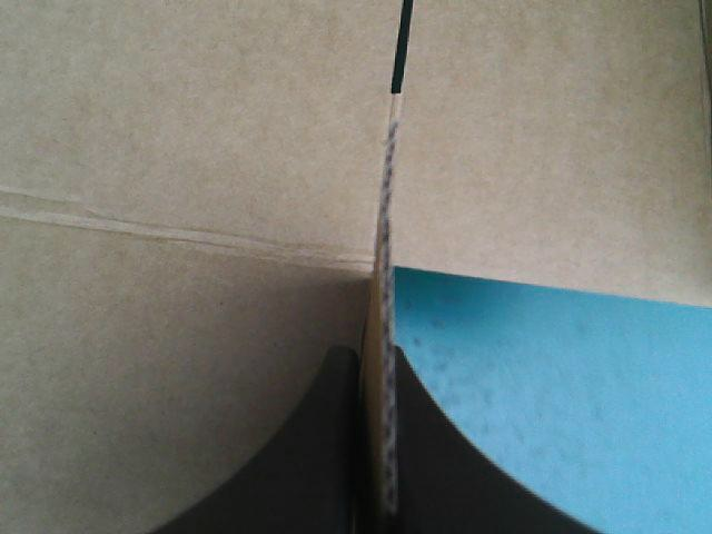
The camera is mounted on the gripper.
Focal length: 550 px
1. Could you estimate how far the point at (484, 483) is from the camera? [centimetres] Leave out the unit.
7.0
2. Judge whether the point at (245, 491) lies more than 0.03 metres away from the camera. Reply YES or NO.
YES
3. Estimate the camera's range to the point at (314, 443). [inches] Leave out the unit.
3.2
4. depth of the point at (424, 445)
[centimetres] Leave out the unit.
8.0
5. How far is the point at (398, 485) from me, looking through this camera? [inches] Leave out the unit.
2.8
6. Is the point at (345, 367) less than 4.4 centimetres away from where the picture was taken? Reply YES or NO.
NO
